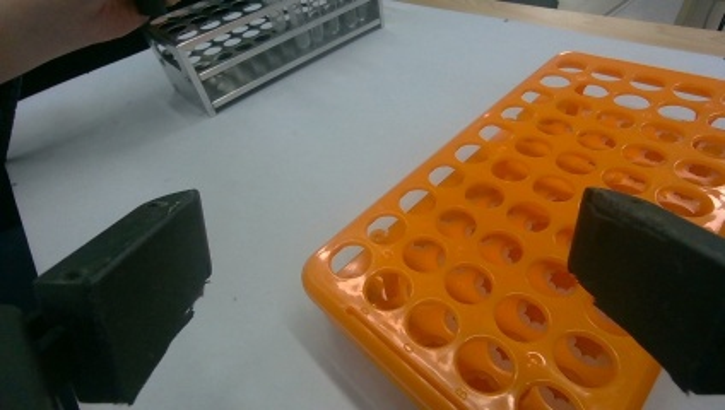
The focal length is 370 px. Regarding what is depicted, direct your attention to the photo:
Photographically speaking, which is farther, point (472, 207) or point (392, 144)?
point (392, 144)

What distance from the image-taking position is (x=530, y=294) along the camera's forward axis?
0.138 metres

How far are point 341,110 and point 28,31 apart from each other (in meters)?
0.255

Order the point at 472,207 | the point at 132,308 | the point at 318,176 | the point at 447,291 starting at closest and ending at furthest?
the point at 132,308 < the point at 447,291 < the point at 472,207 < the point at 318,176

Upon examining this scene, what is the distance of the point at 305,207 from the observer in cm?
26.0

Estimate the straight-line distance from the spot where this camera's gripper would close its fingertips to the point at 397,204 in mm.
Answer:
70

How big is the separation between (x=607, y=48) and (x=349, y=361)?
1.202ft

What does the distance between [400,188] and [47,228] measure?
0.284 m

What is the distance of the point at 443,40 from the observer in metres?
0.412

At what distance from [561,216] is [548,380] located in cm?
7.3

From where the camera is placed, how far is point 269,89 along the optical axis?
0.389 m

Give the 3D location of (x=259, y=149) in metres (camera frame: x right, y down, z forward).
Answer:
(-0.088, -0.047, 0.318)

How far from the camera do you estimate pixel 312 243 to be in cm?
23.7

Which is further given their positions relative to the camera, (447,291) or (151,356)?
(447,291)

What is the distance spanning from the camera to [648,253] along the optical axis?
68mm

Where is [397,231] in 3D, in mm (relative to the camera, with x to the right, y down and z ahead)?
(16, 12, 171)

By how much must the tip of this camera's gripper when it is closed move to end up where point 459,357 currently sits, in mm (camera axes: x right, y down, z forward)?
(25, 47, 16)

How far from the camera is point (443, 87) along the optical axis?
0.341 meters

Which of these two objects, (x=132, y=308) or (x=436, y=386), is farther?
(x=436, y=386)

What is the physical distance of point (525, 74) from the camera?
13.25 inches

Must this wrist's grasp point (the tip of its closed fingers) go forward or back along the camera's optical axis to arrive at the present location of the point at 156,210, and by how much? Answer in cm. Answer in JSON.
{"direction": "back", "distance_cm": 3.6}

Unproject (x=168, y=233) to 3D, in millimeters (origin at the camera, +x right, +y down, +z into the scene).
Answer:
(-38, 6, 73)

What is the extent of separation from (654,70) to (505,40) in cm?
19.1

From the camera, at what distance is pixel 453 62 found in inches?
14.65

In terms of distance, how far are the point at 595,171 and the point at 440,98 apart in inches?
7.10

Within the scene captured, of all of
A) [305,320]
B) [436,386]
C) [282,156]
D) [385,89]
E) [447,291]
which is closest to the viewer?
[436,386]

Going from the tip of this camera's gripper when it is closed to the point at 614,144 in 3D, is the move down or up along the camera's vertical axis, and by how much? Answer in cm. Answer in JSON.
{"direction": "up", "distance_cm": 3.8}
